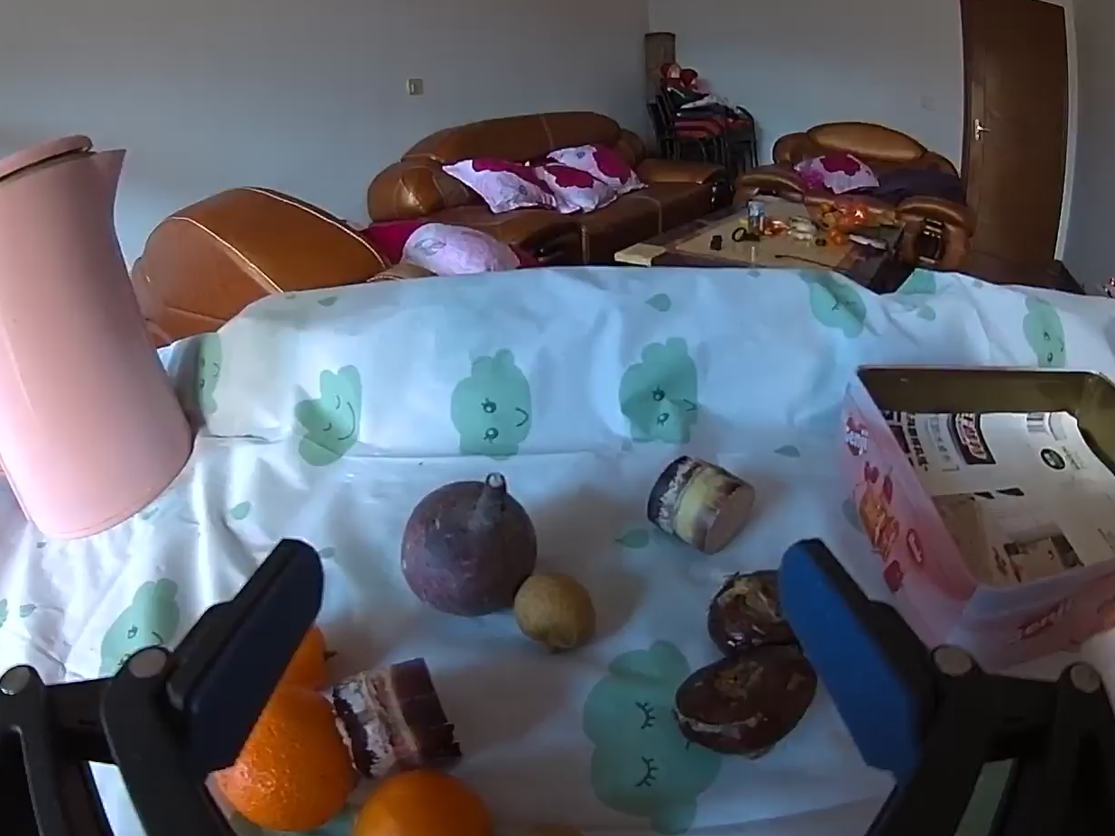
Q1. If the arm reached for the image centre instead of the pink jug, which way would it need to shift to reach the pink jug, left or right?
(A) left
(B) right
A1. (A) left

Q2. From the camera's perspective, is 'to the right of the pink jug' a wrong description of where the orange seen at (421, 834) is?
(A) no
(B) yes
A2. (A) no

